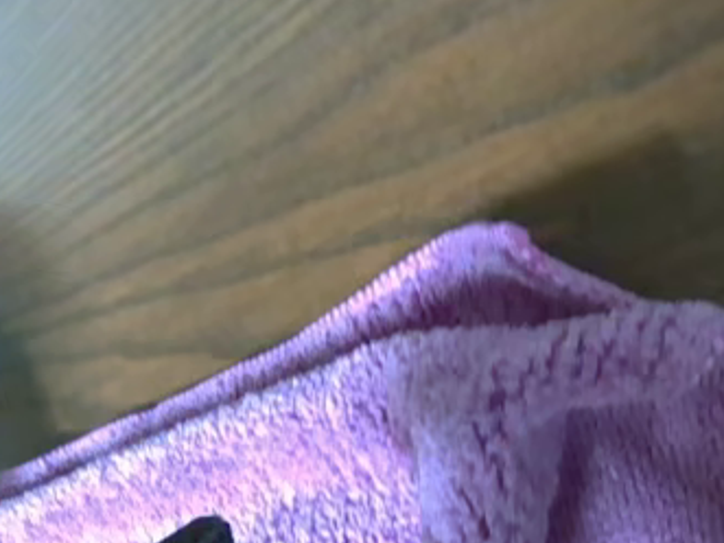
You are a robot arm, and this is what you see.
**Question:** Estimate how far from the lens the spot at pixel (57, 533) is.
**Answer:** 23.4 centimeters

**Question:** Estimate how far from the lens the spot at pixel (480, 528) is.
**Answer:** 10.3 centimeters

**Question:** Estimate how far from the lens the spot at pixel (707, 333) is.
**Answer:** 9.0 centimeters

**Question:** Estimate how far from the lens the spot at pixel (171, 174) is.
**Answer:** 23.0 centimeters

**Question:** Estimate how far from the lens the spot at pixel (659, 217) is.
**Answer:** 11.5 centimeters

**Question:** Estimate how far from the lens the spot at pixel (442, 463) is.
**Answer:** 10.6 centimeters

